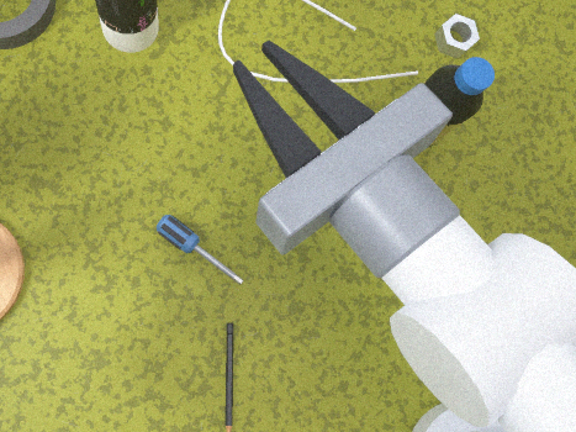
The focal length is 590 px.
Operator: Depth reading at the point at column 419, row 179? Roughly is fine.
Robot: 41 cm.
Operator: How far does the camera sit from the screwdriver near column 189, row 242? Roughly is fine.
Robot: 57 cm.
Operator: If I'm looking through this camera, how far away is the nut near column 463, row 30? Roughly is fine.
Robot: 69 cm.
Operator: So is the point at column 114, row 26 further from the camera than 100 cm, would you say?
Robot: No.
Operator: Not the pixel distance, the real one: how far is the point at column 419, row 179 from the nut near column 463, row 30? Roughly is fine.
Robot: 35 cm.
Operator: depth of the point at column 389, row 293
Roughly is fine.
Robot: 62 cm.
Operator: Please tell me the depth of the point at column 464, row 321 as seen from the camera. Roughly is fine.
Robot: 37 cm.
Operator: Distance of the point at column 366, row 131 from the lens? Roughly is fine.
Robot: 42 cm.
